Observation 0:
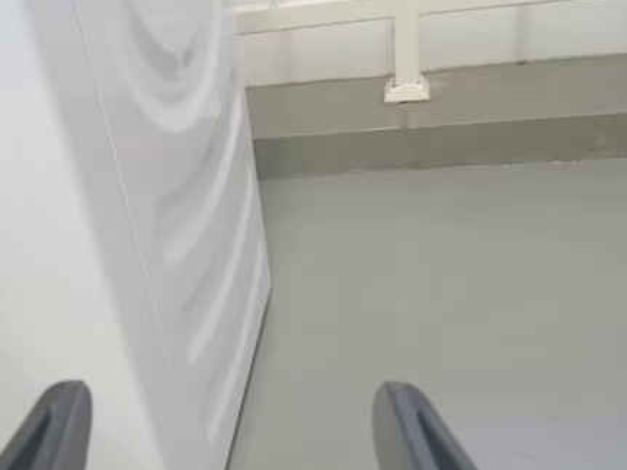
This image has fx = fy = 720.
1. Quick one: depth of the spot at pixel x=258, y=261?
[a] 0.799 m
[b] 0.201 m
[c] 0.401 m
[a] 0.799 m
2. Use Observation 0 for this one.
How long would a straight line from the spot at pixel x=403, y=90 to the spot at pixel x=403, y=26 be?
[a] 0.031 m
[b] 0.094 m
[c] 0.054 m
[b] 0.094 m
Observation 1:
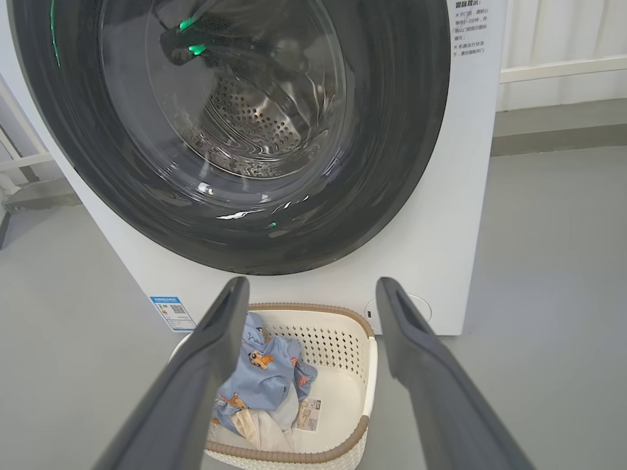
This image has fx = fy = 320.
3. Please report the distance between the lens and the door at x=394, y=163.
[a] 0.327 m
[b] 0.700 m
[a] 0.327 m
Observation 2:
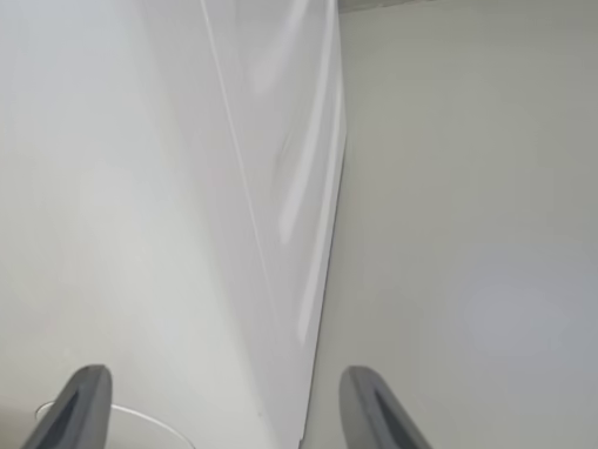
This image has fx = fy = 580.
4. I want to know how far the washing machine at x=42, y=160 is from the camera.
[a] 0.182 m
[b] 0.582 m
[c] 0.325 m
[a] 0.182 m
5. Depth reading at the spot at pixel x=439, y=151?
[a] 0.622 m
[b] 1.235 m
[a] 0.622 m
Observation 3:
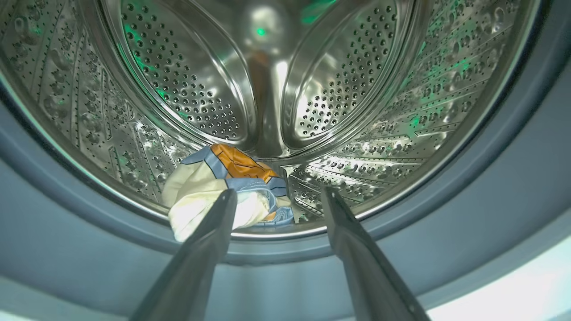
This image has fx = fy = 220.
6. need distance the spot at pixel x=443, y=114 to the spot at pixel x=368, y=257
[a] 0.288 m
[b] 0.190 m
[a] 0.288 m
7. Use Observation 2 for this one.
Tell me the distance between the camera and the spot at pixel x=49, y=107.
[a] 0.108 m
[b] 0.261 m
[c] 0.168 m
[c] 0.168 m
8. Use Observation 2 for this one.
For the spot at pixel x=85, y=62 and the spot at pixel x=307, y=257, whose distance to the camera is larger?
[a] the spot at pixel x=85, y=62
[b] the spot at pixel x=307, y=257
[b] the spot at pixel x=307, y=257
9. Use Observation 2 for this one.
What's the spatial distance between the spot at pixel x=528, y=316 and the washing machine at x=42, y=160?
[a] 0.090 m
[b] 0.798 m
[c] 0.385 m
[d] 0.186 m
[c] 0.385 m
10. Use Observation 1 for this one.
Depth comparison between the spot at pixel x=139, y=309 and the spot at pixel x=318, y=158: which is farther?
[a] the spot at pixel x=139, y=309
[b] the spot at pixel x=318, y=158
[a] the spot at pixel x=139, y=309
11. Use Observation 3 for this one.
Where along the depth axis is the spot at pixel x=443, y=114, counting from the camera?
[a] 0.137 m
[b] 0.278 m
[b] 0.278 m
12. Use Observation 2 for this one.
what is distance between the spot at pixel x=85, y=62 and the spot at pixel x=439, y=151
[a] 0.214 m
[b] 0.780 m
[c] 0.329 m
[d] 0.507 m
[d] 0.507 m
